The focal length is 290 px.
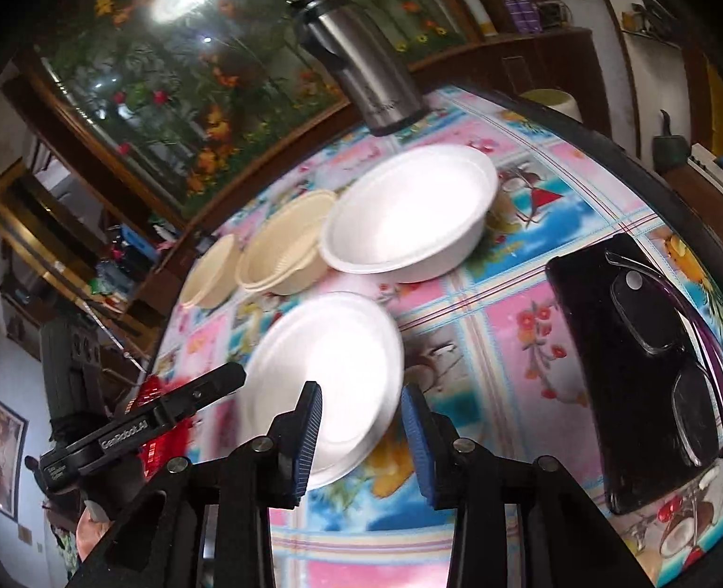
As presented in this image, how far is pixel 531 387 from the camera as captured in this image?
0.445 ft

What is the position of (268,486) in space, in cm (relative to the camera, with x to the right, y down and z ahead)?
(-2.5, 5.2, 6.3)

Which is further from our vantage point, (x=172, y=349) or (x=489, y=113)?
(x=172, y=349)

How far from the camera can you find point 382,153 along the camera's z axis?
1.384ft

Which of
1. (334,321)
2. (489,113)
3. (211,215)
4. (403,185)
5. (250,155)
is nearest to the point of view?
(334,321)

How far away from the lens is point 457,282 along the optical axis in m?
0.21

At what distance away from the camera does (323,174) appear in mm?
503

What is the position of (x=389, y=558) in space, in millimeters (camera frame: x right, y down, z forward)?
(16, 149, 112)

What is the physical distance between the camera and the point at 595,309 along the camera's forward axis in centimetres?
12.6

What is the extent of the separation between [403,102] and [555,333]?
450 mm

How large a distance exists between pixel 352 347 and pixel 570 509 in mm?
162

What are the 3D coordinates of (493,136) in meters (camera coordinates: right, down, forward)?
(0.164, -0.200, 0.296)

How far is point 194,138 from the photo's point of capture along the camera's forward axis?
1110 mm

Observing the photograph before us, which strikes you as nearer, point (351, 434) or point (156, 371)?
point (351, 434)

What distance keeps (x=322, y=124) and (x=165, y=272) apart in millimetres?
1172

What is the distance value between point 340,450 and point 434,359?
8.3 cm

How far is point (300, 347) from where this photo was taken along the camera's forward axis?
212 mm

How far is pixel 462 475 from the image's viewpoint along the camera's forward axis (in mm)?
64

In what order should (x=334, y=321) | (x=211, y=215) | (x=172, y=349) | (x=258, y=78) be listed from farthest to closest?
(x=211, y=215) → (x=258, y=78) → (x=172, y=349) → (x=334, y=321)

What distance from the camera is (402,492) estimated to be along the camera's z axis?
5.42 inches

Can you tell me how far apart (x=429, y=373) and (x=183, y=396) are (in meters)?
0.15

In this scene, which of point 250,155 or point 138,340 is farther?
point 138,340

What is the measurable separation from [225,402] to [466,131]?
45.7 cm
